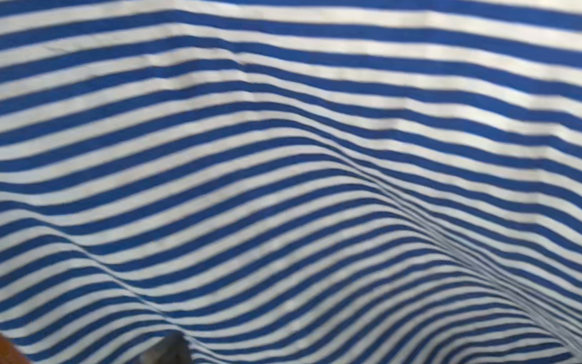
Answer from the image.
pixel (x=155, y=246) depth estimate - 18 centimetres.
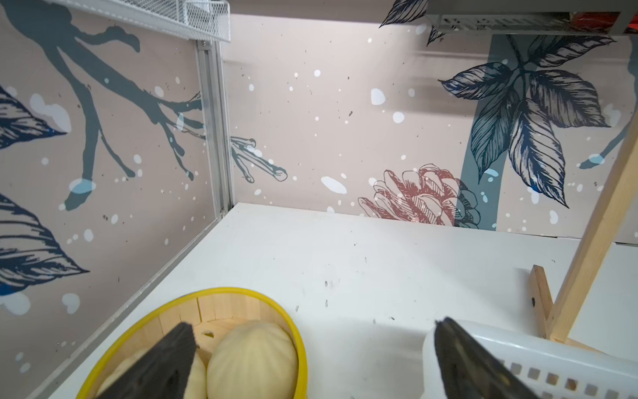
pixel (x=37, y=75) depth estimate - 24 centimetres.
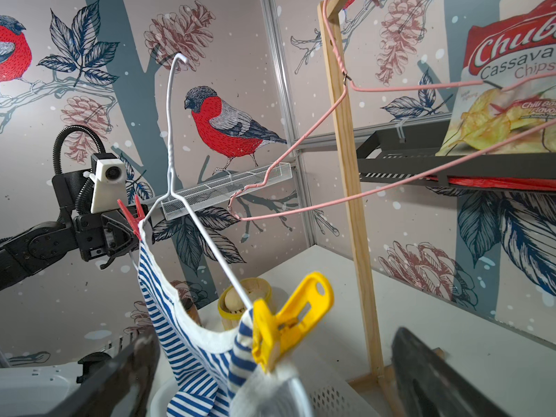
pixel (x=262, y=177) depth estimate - 87 centimetres.
